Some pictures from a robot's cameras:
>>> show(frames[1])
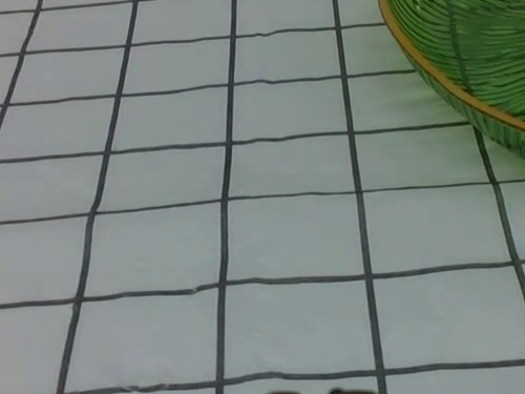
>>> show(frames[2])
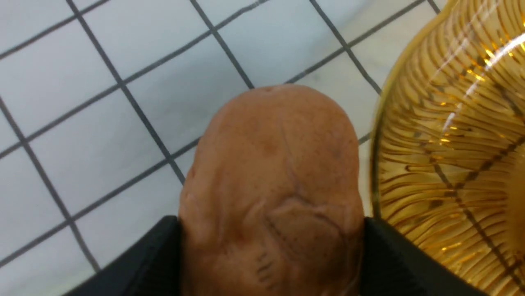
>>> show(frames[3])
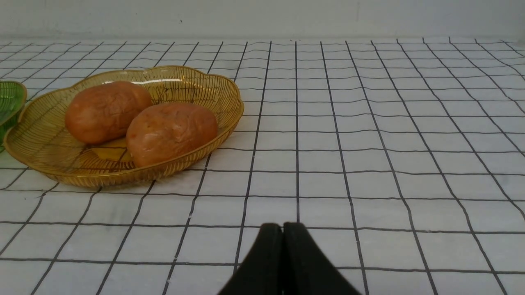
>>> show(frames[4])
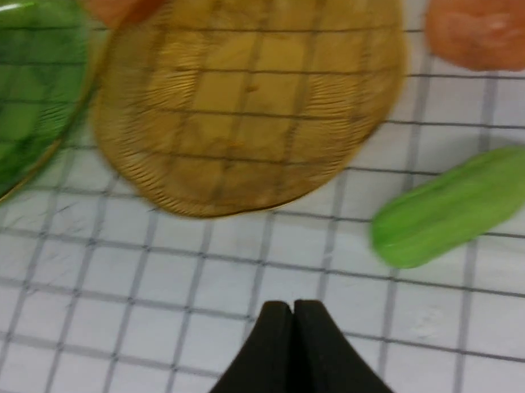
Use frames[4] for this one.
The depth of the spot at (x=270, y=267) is 38.3 centimetres.
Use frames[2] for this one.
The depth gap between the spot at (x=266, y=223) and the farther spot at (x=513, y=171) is 6.8 centimetres.
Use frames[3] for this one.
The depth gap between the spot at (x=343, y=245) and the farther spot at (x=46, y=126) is 13.4 centimetres.
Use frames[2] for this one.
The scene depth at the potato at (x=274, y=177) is 9.7 centimetres.
